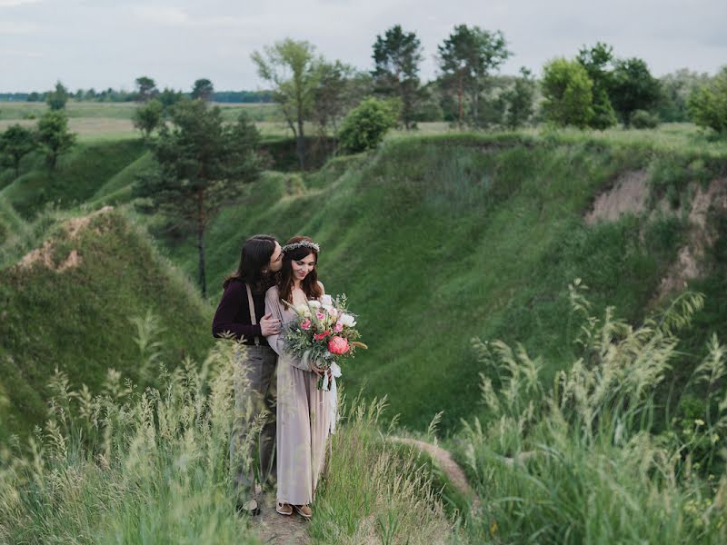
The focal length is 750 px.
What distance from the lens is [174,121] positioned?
4831 cm

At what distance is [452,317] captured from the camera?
2897cm

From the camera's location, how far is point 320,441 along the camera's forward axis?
293 inches

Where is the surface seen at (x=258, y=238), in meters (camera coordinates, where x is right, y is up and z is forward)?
(-1.10, 0.36, 7.83)

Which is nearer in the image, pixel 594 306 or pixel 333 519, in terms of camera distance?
pixel 333 519

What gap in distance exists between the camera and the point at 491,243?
3127 cm

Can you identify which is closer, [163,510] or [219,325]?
[163,510]

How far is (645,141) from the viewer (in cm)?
2647

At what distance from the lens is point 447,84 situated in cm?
7680

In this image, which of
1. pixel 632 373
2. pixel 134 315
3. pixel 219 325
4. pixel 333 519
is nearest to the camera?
pixel 632 373

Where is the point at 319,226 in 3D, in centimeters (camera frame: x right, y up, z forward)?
(-263, 274, 4452)

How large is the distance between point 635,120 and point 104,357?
41122mm

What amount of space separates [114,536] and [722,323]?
18.6 meters

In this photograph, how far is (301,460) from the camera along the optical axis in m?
7.14

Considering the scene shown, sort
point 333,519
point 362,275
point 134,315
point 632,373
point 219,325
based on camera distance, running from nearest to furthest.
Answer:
point 632,373 < point 333,519 < point 219,325 < point 134,315 < point 362,275

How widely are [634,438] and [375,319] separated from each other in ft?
92.9

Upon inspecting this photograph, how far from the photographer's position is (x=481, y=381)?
24888 millimetres

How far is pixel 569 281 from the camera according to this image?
81.1 ft

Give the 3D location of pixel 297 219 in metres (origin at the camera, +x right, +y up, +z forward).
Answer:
(-4.61, 3.72, 52.11)

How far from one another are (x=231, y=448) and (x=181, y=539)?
72.0 inches

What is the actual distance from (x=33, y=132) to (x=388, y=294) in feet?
192

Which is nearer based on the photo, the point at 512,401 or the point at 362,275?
the point at 512,401

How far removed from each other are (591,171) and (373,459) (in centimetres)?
2239
